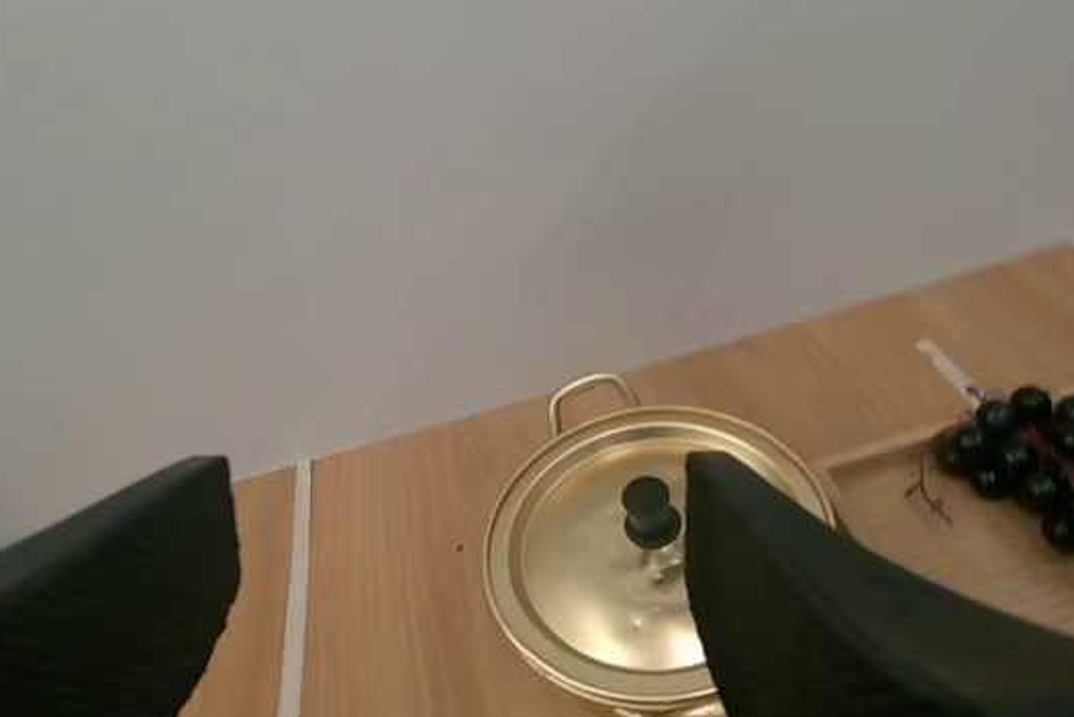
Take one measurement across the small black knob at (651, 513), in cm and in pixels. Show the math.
Physical size ~ 3.5 cm
Opposite edges: (649, 476), (655, 551)
Size in the image = sqrt((655 - 649)**2 + (551 - 476)**2) = 75 px
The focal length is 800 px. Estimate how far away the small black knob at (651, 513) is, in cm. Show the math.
Depth = focal length * physical size / size in the image = 800 * 3.5 / 75 = 37.3 cm
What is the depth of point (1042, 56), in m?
0.51
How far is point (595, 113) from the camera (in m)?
0.48
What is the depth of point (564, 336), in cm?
56.4
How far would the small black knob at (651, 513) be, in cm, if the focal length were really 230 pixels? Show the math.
Depth = focal length * physical size / size in the image = 230 * 3.5 / 75 = 10.7 cm
